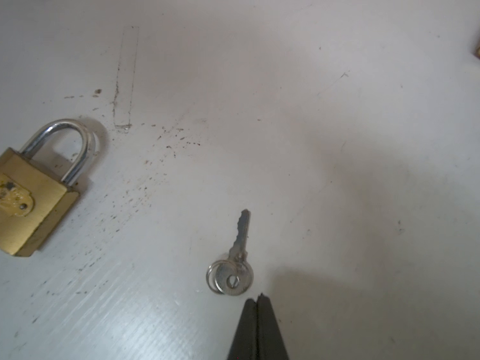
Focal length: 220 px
Prompt: At which pixel can you see the closed padlock, and how far away, in m?
Response: (17, 200), 0.115 m

